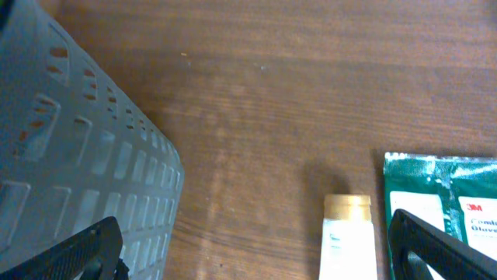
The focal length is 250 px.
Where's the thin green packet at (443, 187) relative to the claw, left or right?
right
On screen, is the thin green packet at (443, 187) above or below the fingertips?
above
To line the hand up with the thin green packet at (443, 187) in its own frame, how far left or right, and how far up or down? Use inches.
right 8.5 in, down 3.8 in
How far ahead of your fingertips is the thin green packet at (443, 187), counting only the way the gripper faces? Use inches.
6.2 in
